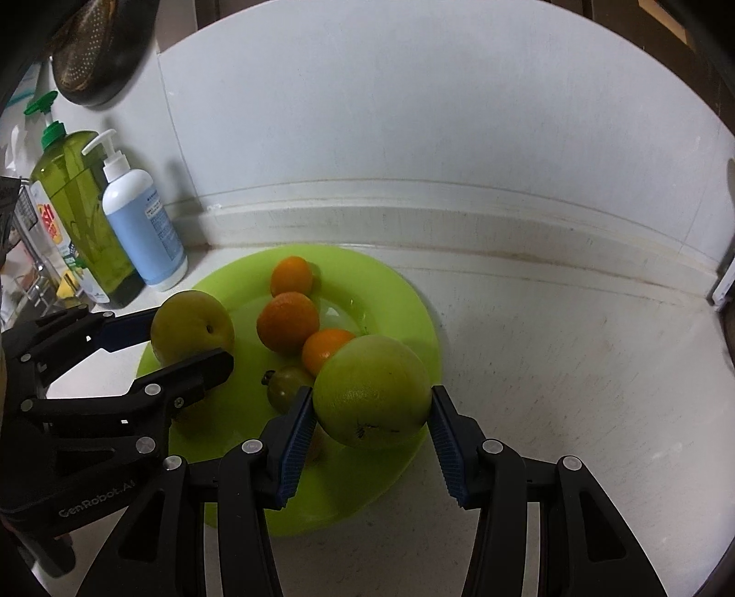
**Question:** Which is it for the large green fruit @ x=373, y=390 to reach the green plate @ x=358, y=295: farther from the camera, or closer to it?
**Answer:** farther

**Question:** Given a 0.058 m finger opening, is the large green fruit @ x=373, y=390 too wide?
**Answer:** no

**Question:** Measured from the large green fruit @ x=373, y=390, is the green plate @ x=358, y=295 up or down in the camera frame?
**Answer:** up

